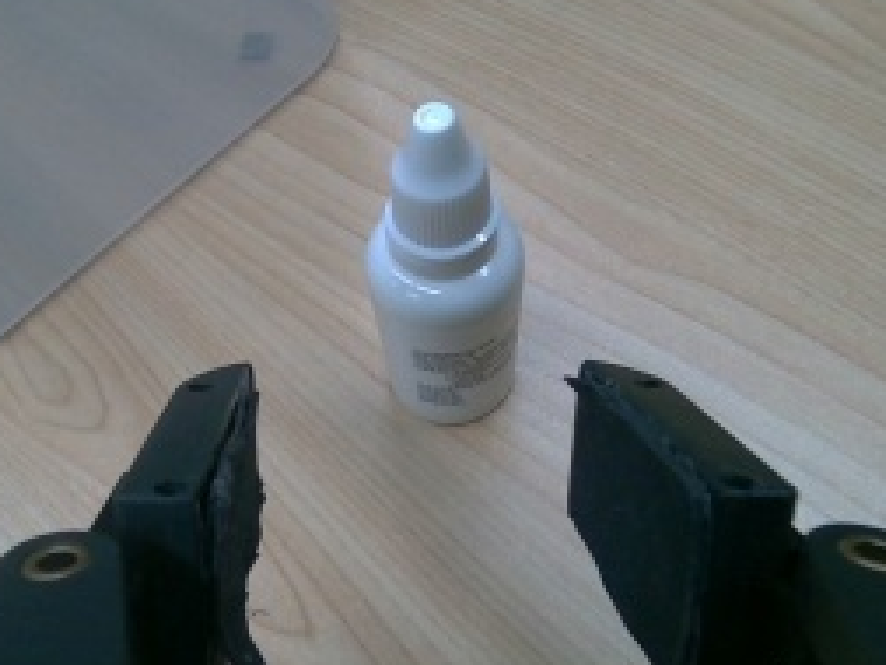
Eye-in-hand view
Q: Across, is the bottle at 446,278 bigger than 4 centimeters? (Y/N)
A: N.
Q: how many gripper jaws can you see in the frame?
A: Two gripper jaws are visible.
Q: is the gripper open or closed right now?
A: The gripper is open.
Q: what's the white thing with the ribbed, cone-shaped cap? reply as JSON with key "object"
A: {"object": "bottle"}
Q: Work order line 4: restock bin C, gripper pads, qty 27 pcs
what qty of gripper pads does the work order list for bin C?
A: 27 pcs
